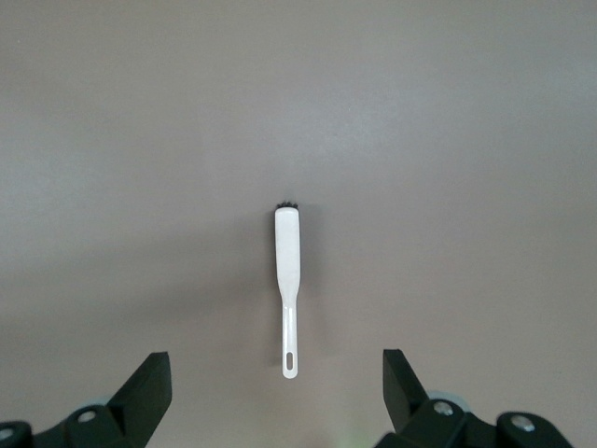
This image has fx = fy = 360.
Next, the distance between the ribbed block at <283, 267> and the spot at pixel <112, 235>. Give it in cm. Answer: not in frame
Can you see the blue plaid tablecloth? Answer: nope
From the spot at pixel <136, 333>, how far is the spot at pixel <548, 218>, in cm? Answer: 76.9 centimeters
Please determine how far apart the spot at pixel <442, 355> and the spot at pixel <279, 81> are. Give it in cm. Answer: 57.4 centimeters
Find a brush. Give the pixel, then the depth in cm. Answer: <288, 281>, 60.4 centimeters
